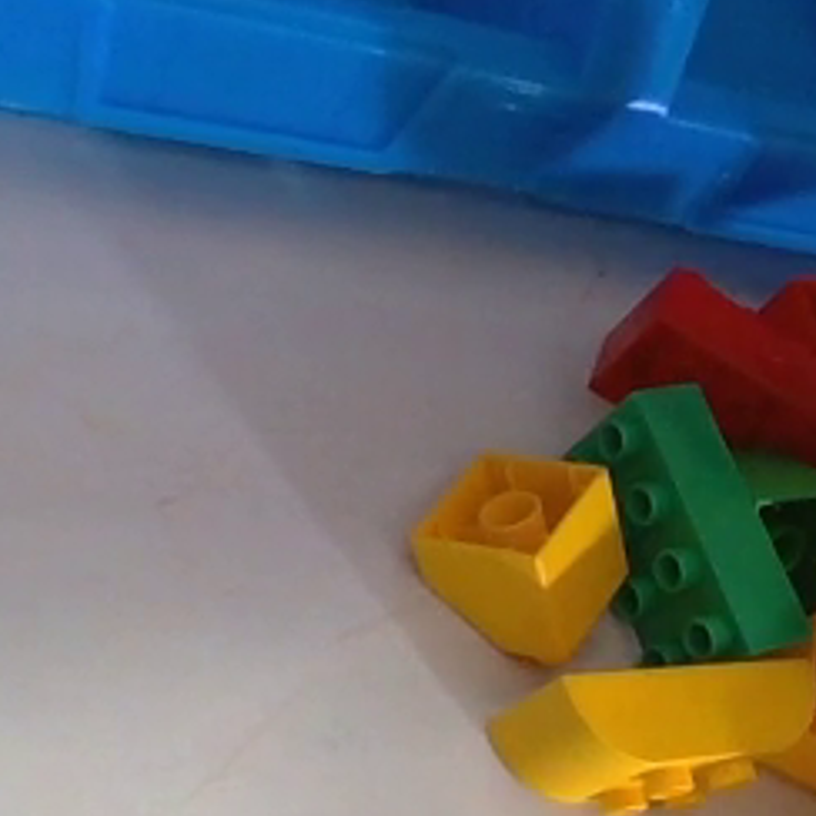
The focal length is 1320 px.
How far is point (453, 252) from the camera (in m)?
0.324
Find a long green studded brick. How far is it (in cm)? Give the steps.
Pixel: (703, 600)
Edges: (620, 405), (730, 656)
Apparent size = sqrt((730 - 620)^2 + (656 - 405)^2) = 274 px
Physical size ≈ 6.0 cm
Depth = focal length * physical size / apparent size = 1320 * 6.0 / 274 = 28.9 cm
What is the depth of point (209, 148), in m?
0.306
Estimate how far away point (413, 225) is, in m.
0.322
